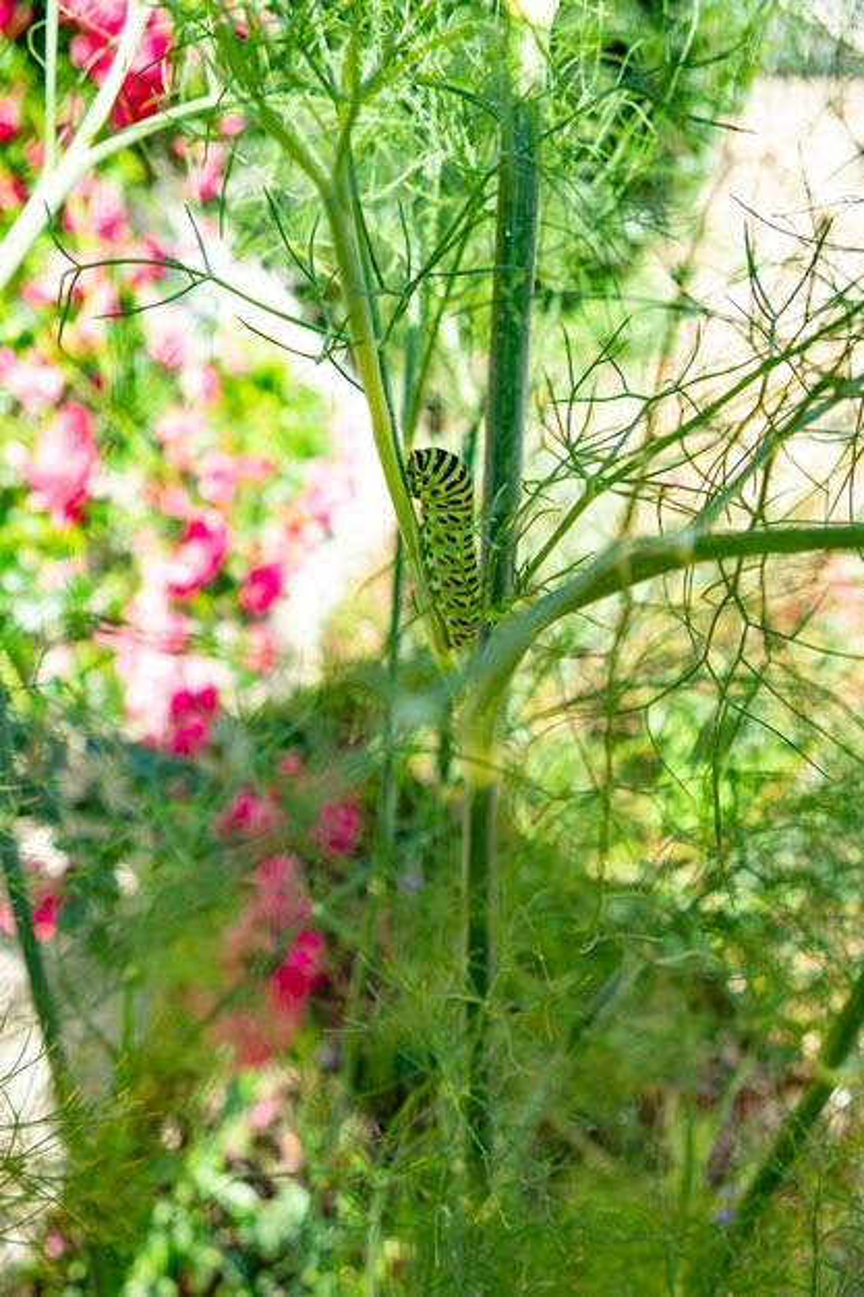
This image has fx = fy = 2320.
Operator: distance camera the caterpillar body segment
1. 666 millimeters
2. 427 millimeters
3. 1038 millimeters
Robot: 2
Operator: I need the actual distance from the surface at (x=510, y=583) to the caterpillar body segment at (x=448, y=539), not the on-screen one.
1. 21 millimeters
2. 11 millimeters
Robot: 1
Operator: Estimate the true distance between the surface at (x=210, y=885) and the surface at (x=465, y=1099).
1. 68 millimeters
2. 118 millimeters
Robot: 2
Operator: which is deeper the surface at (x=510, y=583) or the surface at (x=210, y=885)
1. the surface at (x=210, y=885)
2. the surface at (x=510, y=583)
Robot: 1
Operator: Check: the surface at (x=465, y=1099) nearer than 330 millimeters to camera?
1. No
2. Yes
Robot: 1
